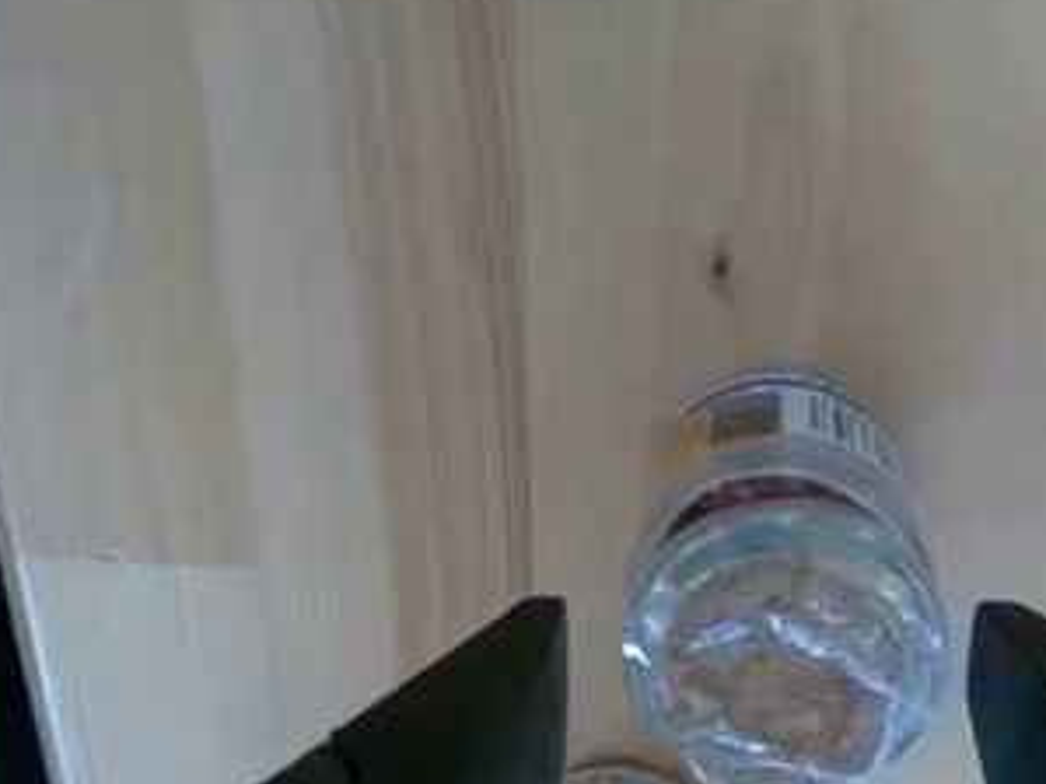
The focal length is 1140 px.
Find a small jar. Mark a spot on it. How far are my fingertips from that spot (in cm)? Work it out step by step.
Where the fingertips would meet: at (783, 652), depth ~ 10.9 cm
Small jar: at (785, 610), depth ~ 12.5 cm
Forward = object depth - fingertip depth = 12.5 - 10.9 = 1.6 cm
Right of the fingertips ~ 0.2 cm
Down from the fingertips ~ -0.2 cm
Distance = sqrt(forward**2 + right**2 + down**2) = sqrt(1.6**2 + 0.2**2 + (-0.2)**2) = 1.6 cm
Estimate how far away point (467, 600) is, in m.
0.193
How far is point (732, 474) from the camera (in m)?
0.143
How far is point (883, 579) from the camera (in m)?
0.130
